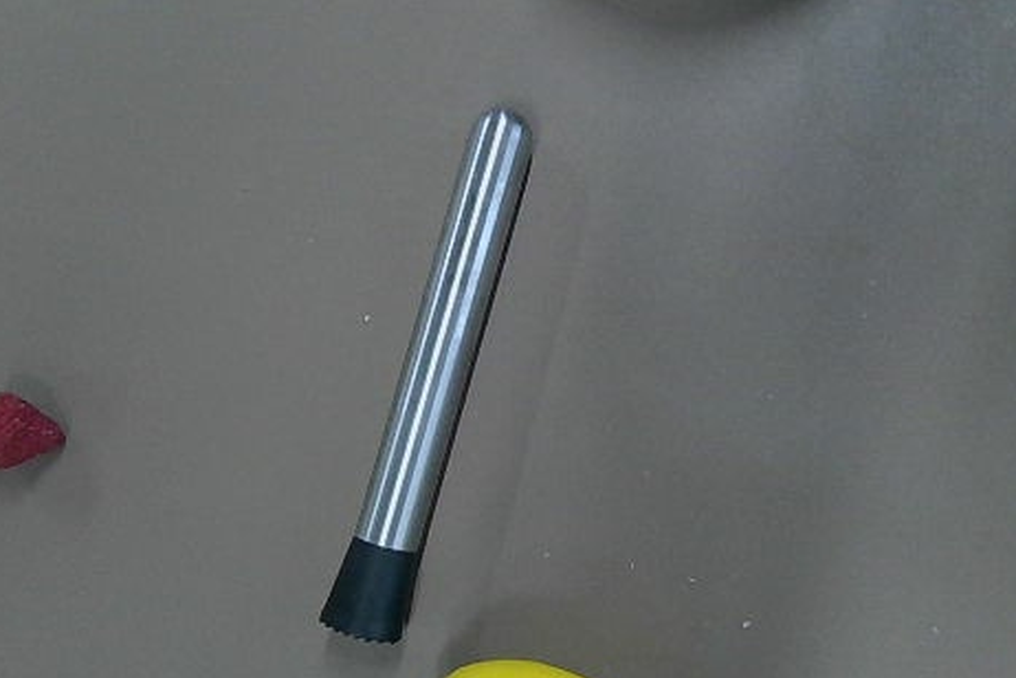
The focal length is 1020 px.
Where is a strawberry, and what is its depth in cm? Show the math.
Location: (9, 434)
Endpoints: (17, 397), (17, 463)
Span in the image = 463 - 397 = 66 px
True span ≈ 2.8 cm
Distance = focal length · true span / span in the image = 1020 · 2.8 / 66 = 43.3 cm
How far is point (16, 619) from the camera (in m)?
0.445
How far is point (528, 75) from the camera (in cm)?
40.3
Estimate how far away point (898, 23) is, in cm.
37.0
